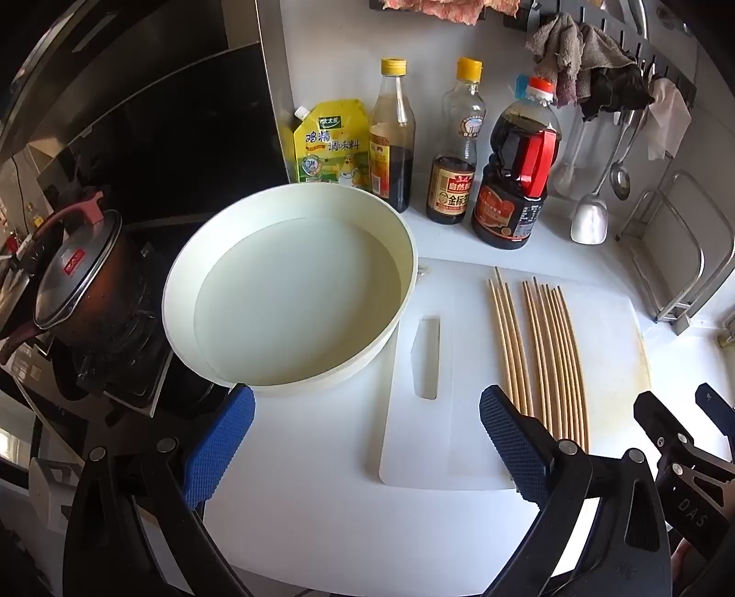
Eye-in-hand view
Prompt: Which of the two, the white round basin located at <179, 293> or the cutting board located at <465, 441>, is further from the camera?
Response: white round basin

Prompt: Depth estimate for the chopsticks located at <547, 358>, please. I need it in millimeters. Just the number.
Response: 270

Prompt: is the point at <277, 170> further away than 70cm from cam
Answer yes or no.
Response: No

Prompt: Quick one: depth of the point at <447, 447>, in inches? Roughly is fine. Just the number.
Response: 9

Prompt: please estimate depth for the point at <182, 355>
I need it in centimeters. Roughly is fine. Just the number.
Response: 22

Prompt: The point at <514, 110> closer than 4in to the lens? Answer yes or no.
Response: No

